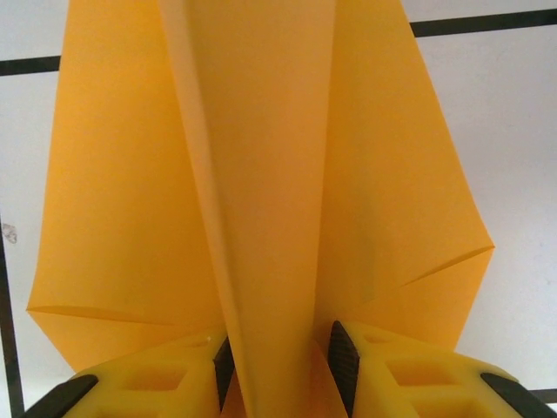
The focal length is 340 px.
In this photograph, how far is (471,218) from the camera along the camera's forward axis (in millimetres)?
88

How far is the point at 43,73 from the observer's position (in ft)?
0.294

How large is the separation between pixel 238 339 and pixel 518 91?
9.2cm

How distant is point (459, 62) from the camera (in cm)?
8.7

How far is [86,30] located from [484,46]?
0.101 metres

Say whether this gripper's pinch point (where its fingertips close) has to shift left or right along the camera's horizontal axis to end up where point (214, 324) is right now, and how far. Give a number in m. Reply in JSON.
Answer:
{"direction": "left", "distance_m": 0.019}

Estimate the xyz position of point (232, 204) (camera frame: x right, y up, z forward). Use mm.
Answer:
(-9, 2, 66)

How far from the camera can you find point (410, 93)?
84mm

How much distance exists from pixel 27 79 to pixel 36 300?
0.059 metres

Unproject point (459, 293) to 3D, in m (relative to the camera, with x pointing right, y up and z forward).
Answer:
(0.047, -0.021, 0.089)

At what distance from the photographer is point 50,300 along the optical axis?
9.1 cm

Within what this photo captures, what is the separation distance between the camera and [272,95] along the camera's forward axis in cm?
6.6

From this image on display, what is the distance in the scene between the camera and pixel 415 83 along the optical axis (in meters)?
0.084

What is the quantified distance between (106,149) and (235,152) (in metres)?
0.042

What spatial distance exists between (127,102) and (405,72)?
0.227ft

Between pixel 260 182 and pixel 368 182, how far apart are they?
1.25 inches

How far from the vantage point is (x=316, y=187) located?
7.7cm

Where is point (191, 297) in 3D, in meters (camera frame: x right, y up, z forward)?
(-0.022, -0.022, 0.088)

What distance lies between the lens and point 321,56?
7.4 centimetres

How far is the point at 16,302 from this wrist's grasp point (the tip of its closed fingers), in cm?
7.4

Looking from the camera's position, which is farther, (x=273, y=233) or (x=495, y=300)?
(x=495, y=300)

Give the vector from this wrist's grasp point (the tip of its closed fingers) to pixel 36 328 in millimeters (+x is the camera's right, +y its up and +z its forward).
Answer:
(-68, 2, 1)

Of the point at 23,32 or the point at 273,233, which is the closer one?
the point at 273,233
